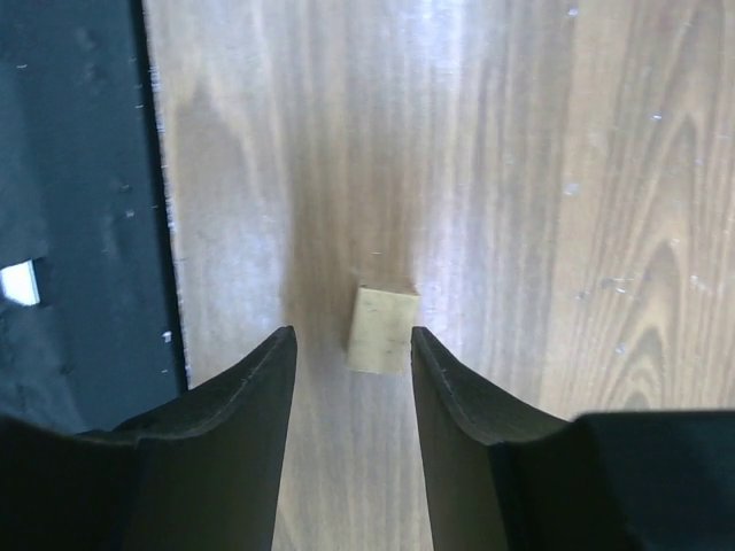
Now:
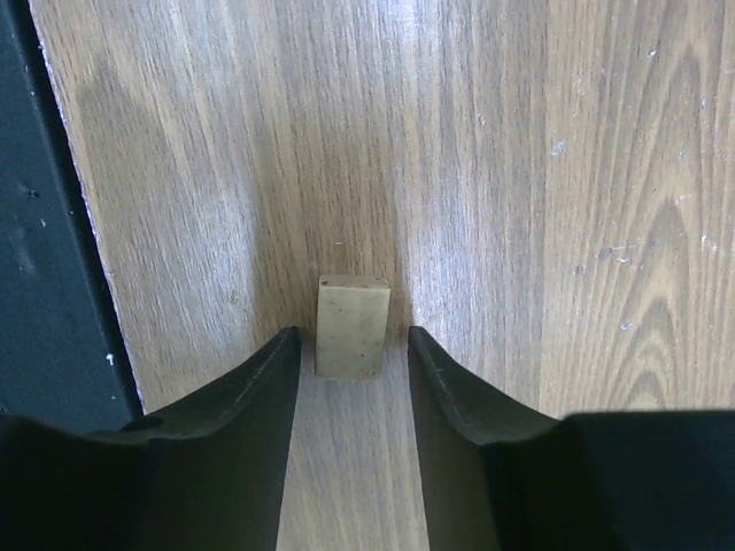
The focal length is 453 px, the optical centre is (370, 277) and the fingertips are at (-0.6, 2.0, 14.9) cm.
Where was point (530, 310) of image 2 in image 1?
[537, 327]
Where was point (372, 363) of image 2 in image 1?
[397, 359]
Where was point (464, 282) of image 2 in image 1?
[482, 297]
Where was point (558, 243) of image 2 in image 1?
[566, 271]
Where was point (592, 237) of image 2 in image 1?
[596, 268]
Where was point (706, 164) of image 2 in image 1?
[699, 214]
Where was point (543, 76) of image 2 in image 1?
[564, 128]
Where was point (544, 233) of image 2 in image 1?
[555, 261]
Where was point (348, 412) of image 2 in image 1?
[368, 404]
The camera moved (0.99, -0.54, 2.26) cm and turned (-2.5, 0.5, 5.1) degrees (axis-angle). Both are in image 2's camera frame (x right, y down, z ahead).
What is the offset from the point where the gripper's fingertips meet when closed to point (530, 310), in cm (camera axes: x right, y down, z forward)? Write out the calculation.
Same point in image 1: (537, 327)
Lens distortion: small
With the camera's turn undone = (537, 327) rotated by (2.5, -0.5, -5.1) degrees = (535, 292)
Shift in y = 292 - 310 = -18 px
Pixels from centre = 292 - 277 = 15 px
Depth = (focal length * move down - pixels from centre * move ahead) / shift = (453 * (-0.54) - 15 * 2.26) / (-18) = (-244.62 - 33.9) / (-18) = -278.52 / (-18) = 15.5 cm
Right of the camera = (x - centre x) * depth / focal length = (530 - 370) * 15.5 / 453 = 5.5 cm
Down from the camera = (y - centre y) * depth / focal length = (310 - 277) * 15.5 / 453 = 1.1 cm
Offset = (right, down, depth) - fingertips = (5.5, 1.1, 15.5) - (-0.6, 2.0, 14.9) = (6.1, -0.9, 0.6) cm
Between the fingers? no
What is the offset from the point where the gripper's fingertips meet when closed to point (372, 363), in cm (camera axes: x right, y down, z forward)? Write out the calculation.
Same point in image 1: (397, 359)
Lens distortion: small
With the camera's turn undone = (397, 359) rotated by (2.5, -0.5, -5.1) degrees = (399, 336)
Shift in x = 399 - 372 = 27 px
Pixels from centre = 399 - 370 = 29 px
Depth = (focal length * move right - pixels from centre * move ahead) / shift = (453 * 0.99 - 29 * 2.26) / 27 = (448.47 - 65.54) / 27 = 382.93 / 27 = 14.2 cm
Right of the camera = (x - centre x) * depth / focal length = (372 - 370) * 14.2 / 453 = 0.1 cm
Down from the camera = (y - centre y) * depth / focal length = (363 - 277) * 14.2 / 453 = 2.7 cm
Offset = (right, down, depth) - fingertips = (0.1, 2.7, 14.2) - (-0.6, 2.0, 14.9) = (0.7, 0.7, -0.7) cm
Between the fingers? yes
